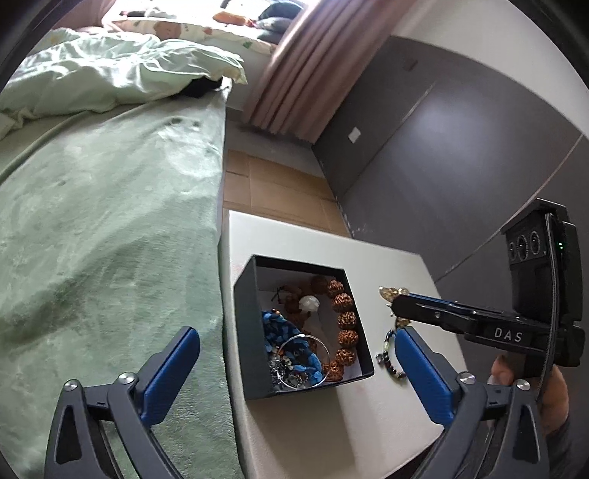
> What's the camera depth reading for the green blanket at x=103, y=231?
Estimated at 18.8 cm.
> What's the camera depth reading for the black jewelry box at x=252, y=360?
Estimated at 15.9 cm.
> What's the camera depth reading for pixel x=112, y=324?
Estimated at 14.6 cm.
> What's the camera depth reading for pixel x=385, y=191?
Estimated at 107.4 cm.
